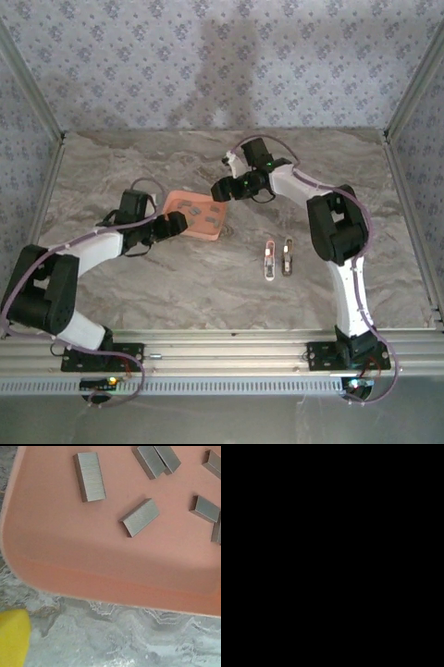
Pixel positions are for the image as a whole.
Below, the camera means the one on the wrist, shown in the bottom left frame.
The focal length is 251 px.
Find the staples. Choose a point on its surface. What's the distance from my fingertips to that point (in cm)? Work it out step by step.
Where the fingertips would meet: pixel (131, 623), depth ≈ 9.3 cm
Staples: pixel (89, 477), depth ≈ 14.2 cm
Ahead = object depth - fingertip depth = 14.2 - 9.3 = 4.9 cm
Right of the fingertips ≈ -2.3 cm
Down from the fingertips ≈ -6.5 cm
Total distance = sqrt(ahead^2 + right^2 + down^2) = sqrt(4.9^2 + (-2.3)^2 + (-6.5)^2) = 8.5 cm
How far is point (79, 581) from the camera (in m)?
0.131
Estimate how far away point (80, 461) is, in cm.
13.8
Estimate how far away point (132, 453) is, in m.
0.163
